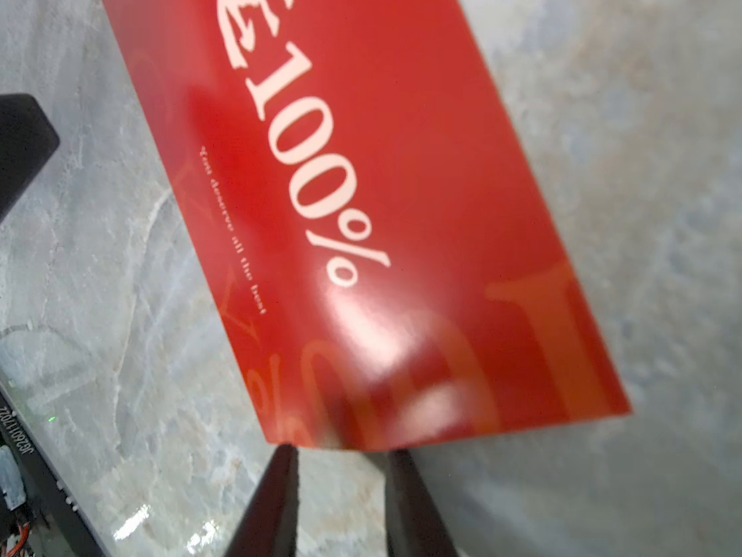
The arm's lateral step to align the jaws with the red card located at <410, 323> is 1.1 centimeters right.
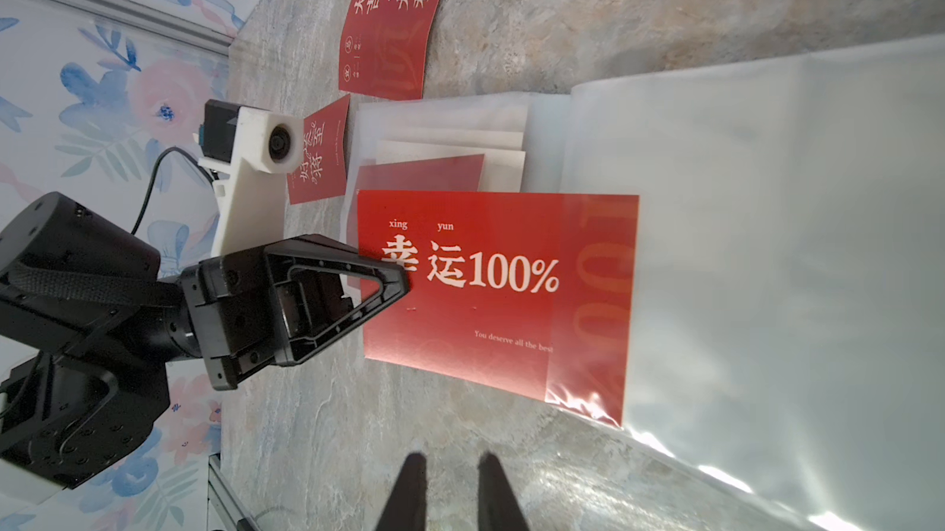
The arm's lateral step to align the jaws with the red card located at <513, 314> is 2.6 centimeters right.
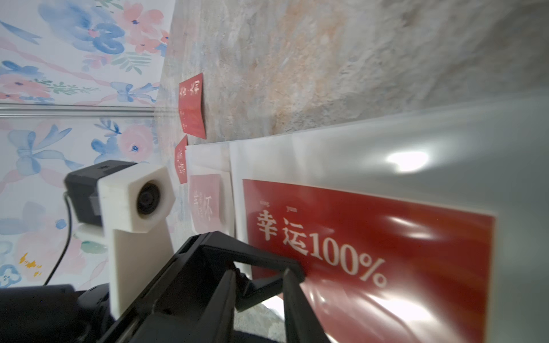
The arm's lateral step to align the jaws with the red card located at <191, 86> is 12.7 centimeters left.
